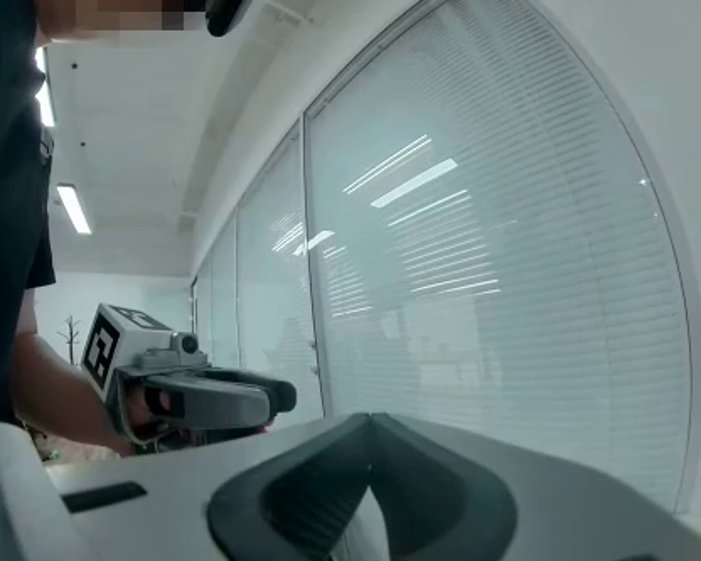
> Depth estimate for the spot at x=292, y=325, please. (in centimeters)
That's 121.7cm.
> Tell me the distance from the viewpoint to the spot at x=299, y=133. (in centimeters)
The spot at x=299, y=133 sits about 139.2cm away.
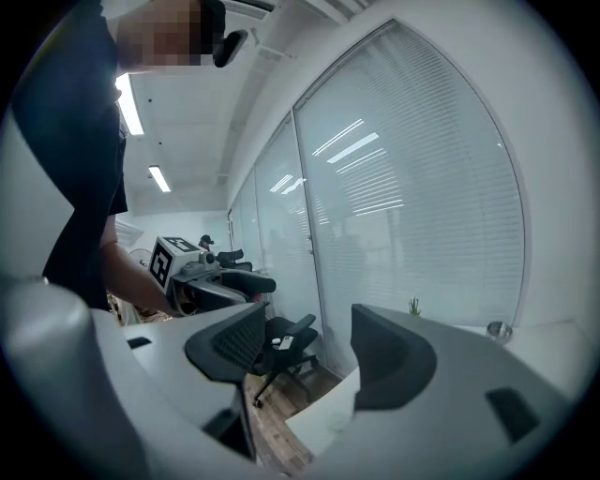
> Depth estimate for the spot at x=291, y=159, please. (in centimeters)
That's 122.2cm.
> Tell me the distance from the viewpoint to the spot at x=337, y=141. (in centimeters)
The spot at x=337, y=141 sits about 79.7cm away.
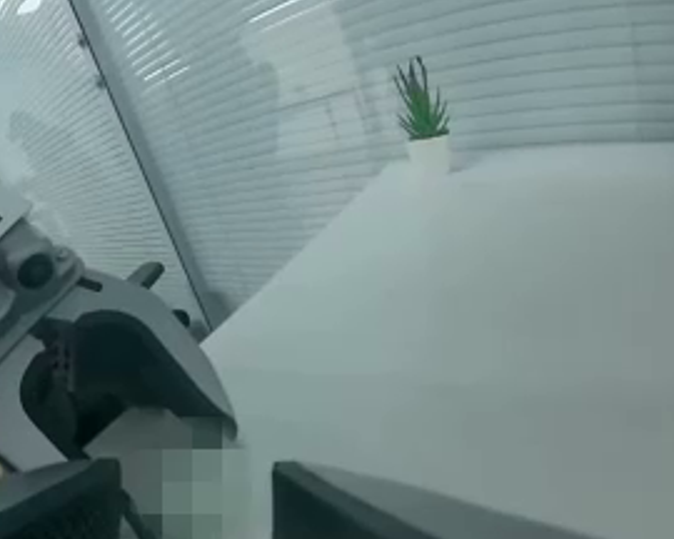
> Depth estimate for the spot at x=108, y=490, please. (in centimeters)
That's 7.7cm.
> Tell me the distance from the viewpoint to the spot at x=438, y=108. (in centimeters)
The spot at x=438, y=108 sits about 47.9cm away.
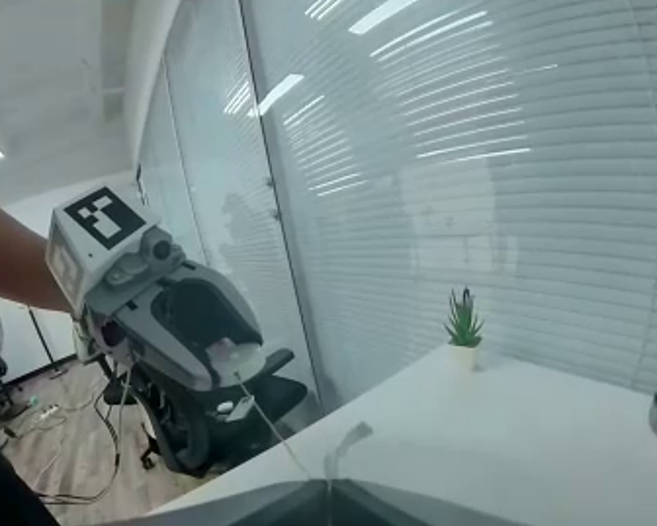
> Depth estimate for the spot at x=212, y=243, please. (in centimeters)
That's 174.9cm.
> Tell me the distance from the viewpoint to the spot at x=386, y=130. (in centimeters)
The spot at x=386, y=130 sits about 64.1cm away.
